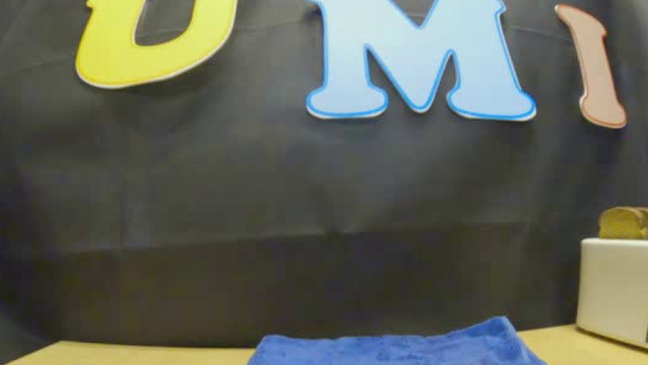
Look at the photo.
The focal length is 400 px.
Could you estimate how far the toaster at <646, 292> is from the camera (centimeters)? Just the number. 37.0
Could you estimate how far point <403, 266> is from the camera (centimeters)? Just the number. 55.1
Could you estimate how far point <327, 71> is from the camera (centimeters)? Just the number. 60.3
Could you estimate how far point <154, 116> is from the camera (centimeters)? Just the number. 58.8
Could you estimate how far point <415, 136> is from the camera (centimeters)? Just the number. 58.4
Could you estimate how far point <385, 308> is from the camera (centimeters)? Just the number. 54.2
